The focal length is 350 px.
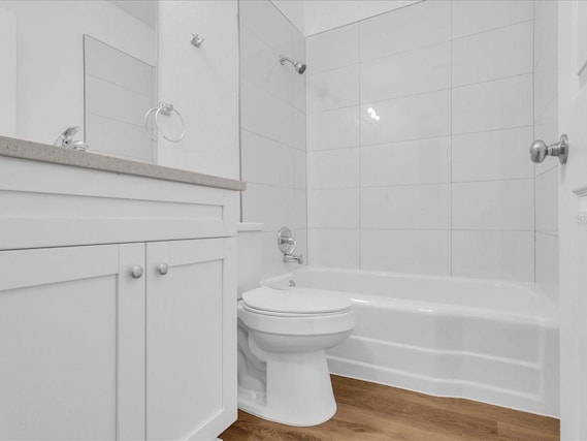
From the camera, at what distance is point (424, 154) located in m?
2.24

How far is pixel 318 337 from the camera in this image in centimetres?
131

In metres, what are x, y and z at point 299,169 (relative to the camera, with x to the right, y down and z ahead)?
(0.05, -0.38, 2.60)

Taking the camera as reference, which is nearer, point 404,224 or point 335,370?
point 335,370

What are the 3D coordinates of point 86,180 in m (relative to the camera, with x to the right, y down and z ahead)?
(-0.45, -0.09, 0.76)

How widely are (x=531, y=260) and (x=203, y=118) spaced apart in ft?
6.46

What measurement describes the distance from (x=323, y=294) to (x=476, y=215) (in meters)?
1.17

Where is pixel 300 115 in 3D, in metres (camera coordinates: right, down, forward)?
(0.06, -0.79, 2.62)

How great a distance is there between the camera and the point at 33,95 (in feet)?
3.74

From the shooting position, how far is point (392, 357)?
1.70 m

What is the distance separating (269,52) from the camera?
231 centimetres

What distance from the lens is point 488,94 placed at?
6.75 feet

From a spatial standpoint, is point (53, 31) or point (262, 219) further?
point (262, 219)

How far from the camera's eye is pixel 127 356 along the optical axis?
841mm

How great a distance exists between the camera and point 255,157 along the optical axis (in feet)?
7.15

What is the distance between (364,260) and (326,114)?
113 cm

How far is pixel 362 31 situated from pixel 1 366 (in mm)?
2627

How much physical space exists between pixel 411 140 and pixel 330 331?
1492mm

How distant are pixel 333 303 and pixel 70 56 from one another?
1331mm

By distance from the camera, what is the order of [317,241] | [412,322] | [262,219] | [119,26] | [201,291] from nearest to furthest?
1. [201,291]
2. [119,26]
3. [412,322]
4. [262,219]
5. [317,241]

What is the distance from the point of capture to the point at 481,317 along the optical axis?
1570 millimetres

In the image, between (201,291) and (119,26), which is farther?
(119,26)

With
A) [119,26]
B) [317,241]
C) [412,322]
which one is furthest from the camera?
[317,241]
